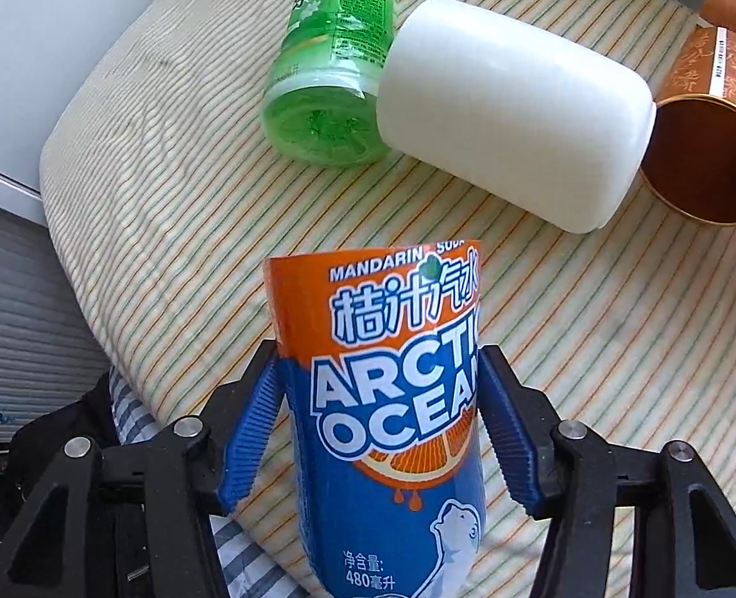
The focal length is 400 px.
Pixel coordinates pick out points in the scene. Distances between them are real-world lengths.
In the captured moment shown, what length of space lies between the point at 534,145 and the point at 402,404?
0.295ft

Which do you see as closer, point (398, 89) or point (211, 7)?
point (398, 89)

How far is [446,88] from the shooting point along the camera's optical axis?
117 mm

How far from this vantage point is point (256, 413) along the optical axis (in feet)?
0.302

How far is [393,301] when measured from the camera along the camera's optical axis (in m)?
0.087

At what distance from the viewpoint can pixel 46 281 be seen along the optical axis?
1.255 feet

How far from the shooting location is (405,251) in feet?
0.283

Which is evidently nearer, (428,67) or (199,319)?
(428,67)

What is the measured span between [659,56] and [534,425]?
0.741 ft

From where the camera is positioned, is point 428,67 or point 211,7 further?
point 211,7

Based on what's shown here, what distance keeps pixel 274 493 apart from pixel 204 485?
4.73 inches

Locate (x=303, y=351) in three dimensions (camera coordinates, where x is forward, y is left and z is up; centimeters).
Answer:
(9.4, 1.5, -1.3)

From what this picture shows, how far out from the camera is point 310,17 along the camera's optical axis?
14.6cm

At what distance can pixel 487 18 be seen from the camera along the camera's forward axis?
110 mm

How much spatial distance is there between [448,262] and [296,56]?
11.2 cm

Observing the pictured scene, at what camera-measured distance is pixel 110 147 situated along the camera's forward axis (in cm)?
25.6

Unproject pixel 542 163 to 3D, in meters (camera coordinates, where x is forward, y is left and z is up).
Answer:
(0.116, -0.058, 0.044)
